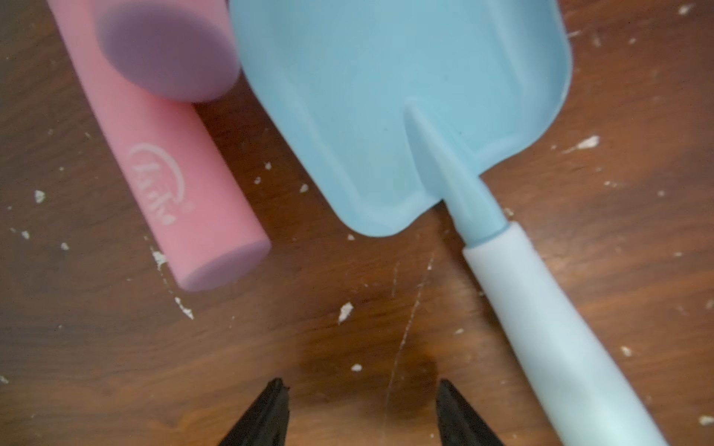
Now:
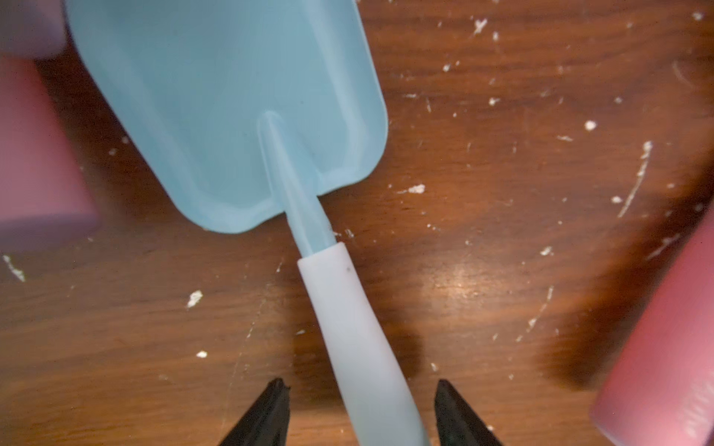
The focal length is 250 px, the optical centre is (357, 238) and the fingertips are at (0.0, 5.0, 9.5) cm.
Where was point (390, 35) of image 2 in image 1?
out of view
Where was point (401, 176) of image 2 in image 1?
[567, 132]
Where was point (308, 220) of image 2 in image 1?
[475, 203]
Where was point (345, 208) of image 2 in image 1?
[502, 184]
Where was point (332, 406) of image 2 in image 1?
[500, 409]
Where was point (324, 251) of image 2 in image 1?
[498, 234]
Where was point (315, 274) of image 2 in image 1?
[489, 263]
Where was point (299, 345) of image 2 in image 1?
[458, 345]
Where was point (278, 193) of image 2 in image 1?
[430, 183]
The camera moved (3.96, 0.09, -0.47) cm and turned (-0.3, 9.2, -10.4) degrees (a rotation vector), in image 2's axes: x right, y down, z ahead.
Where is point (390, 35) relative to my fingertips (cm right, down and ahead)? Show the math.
Match in image 1: out of view, so can't triangulate
Depth by eye ≈ 8.2 cm
Right of the camera ≈ 1.1 cm
Down from the camera ≈ -6.2 cm
From the fingertips = (right, down, depth) - fingertips = (1.1, -6.2, 8.2) - (0.0, 5.0, 9.5) = (1.1, -11.2, -1.3) cm
Between the fingers? no
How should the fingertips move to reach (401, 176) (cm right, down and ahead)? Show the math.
Match in image 1: (567, 132)
Lens distortion: small
Corrected for the turn = (567, 132) rotated by (0.3, -9.2, 10.4) degrees = (520, 174)
Parallax in x = 520 - 401 = 119 px
Pixels from centre = 520 - 357 = 163 px
Depth = (focal length * move right - pixels from centre * move ahead) / parallax = (250 * 3.96 - 163 * (-0.47)) / 119 = (990 - (-76.61)) / 119 = 1066.61 / 119 = 9.0 cm
Right of the camera = (x - centre x) * depth / focal length = (401 - 357) * 9.0 / 250 = 1.6 cm
Down from the camera = (y - centre y) * depth / focal length = (176 - 238) * 9.0 / 250 = -2.2 cm
From the fingertips = (right, down, depth) - fingertips = (1.6, -2.2, 9.0) - (0.0, 5.0, 9.5) = (1.6, -7.2, -0.5) cm
Between the fingers? no
